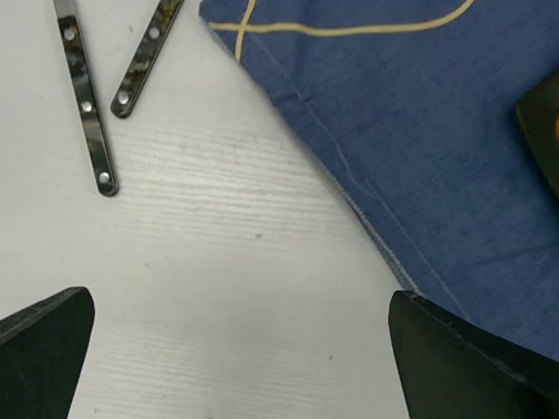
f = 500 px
**Question:** On which side of the knife at (159, 36) do the gripper's jaws appear in the photo, left or right?
**Answer:** right

**Question:** Is the direct distance between the fork at (84, 80) and the gripper's fingertips at most 400 mm? Answer yes or no.
**Answer:** yes

**Question:** Would the fingertips overshoot the level of the knife at (159, 36) were the gripper moved 400 mm forward along its axis? Answer yes or no.
**Answer:** yes

